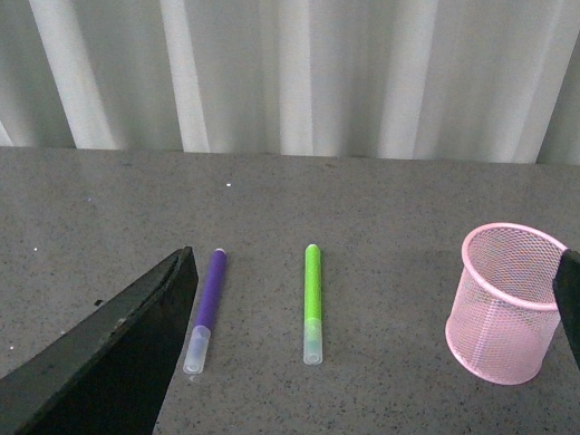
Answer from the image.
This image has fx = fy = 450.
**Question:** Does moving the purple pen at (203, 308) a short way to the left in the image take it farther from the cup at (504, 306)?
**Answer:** yes

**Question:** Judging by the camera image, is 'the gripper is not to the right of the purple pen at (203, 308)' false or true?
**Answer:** false

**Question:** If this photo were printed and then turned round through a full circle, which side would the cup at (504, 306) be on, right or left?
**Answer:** right

